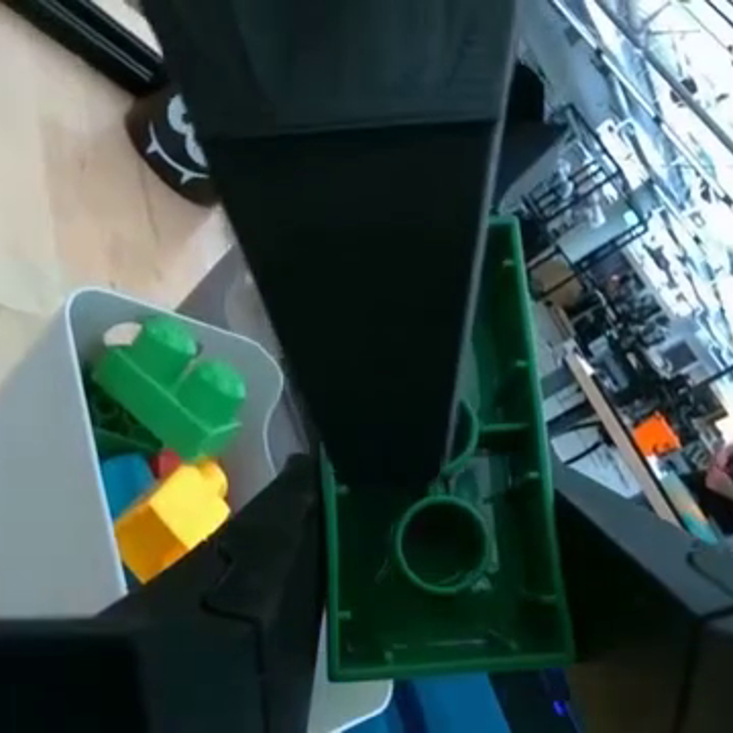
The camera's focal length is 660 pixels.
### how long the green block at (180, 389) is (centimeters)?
Estimated 6.2 cm.

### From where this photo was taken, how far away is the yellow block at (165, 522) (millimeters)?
It's 260 mm away.

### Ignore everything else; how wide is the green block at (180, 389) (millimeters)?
The green block at (180, 389): about 39 mm.

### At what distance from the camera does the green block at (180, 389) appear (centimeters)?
That's 29.7 cm.

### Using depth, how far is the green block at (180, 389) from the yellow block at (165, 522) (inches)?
Around 2.5 in.

